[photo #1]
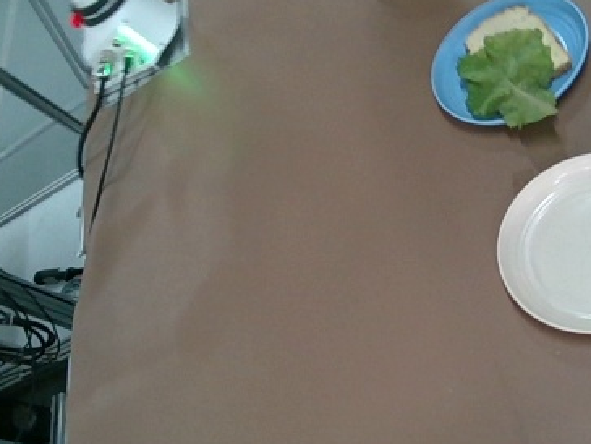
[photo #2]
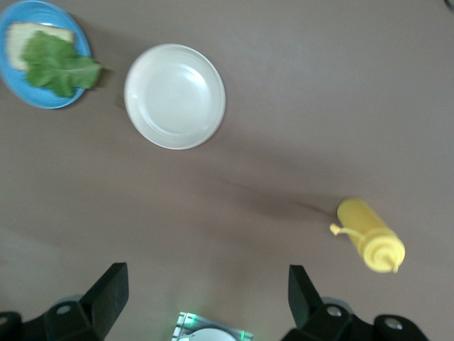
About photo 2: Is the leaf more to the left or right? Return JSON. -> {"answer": "left"}
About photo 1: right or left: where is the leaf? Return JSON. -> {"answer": "right"}
